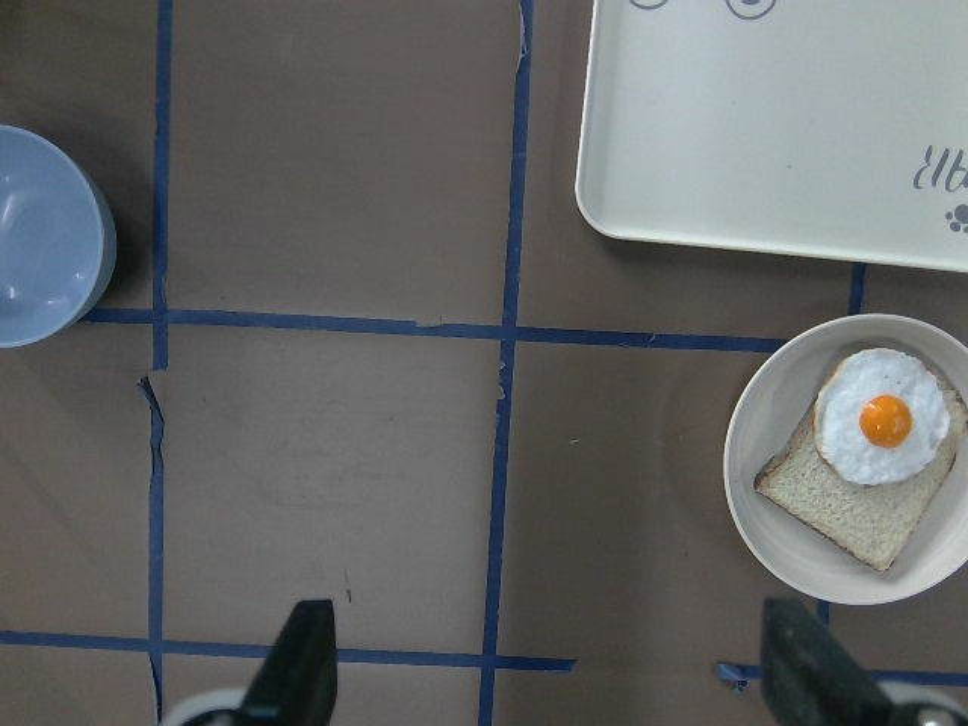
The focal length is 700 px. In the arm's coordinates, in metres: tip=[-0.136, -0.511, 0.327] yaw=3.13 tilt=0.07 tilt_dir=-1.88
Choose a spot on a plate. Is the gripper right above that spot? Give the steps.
Plate: at (778, 397)
Going straight down, the gripper lands at: (500, 427)
Gap right in the picture ~ 0.193 m
Gap up in the picture ~ 0.016 m
Picture right, in the arm's axes = (cos(yaw), sin(yaw)) = (cos(3.13), sin(3.13)) = (-1.000, 0.012)
Picture up, in the arm's axes = (-sin(yaw), cos(yaw)) = (-0.012, -1.000)
Move = gap right * picture right + gap up * picture up = 0.193 * (-1.000, 0.012) + 0.016 * (-0.012, -1.000) = (-0.193, -0.014) m
New position = tip + move = (-0.136, -0.511) + (-0.193, -0.014) = (-0.329, -0.525) m
Distance to move = sqrt((-0.193)**2 + (-0.014)**2) = 0.194 m
Lined up (within 0.02 m)? 0.194 >= 0.02, so no
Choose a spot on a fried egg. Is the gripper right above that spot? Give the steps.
Fried egg: at (882, 416)
Going straight down, the gripper lands at: (500, 427)
Gap right in the picture ~ 0.251 m
Gap up in the picture ~ 0.004 m
Picture right, in the arm's axes = (cos(yaw), sin(yaw)) = (cos(3.13), sin(3.13)) = (-1.000, 0.012)
Picture up, in the arm's axes = (-sin(yaw), cos(yaw)) = (-0.012, -1.000)
Move = gap right * picture right + gap up * picture up = 0.251 * (-1.000, 0.012) + 0.004 * (-0.012, -1.000) = (-0.251, -0.001) m
New position = tip + move = (-0.136, -0.511) + (-0.251, -0.001) = (-0.387, -0.512) m
Distance to move = sqrt((-0.251)**2 + (-0.001)**2) = 0.251 m
Lined up (within 0.02 m)? 0.251 >= 0.02, so no
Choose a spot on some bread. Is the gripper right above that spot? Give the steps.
Bread: at (868, 521)
Going straight down, the gripper lands at: (500, 427)
Gap right in the picture ~ 0.251 m
Gap up in the picture ~ -0.070 m
Picture right, in the arm's axes = (cos(yaw), sin(yaw)) = (cos(3.13), sin(3.13)) = (-1.000, 0.012)
Picture up, in the arm's axes = (-sin(yaw), cos(yaw)) = (-0.012, -1.000)
Move = gap right * picture right + gap up * picture up = 0.251 * (-1.000, 0.012) + (-0.070) * (-0.012, -1.000) = (-0.250, 0.073) m
New position = tip + move = (-0.136, -0.511) + (-0.250, 0.073) = (-0.386, -0.438) m
Distance to move = sqrt((-0.250)**2 + 0.073**2) = 0.260 m
Lined up (within 0.02 m)? 0.260 >= 0.02, so no
